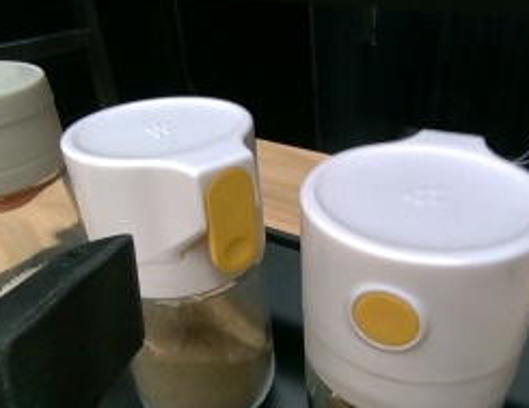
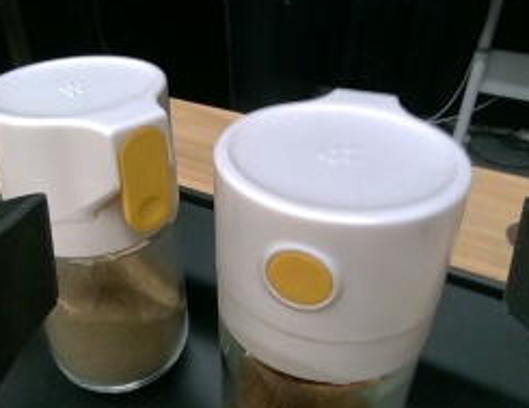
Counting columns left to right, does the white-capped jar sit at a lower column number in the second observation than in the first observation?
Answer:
Yes.
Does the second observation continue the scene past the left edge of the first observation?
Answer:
No.
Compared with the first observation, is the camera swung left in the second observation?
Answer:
No.
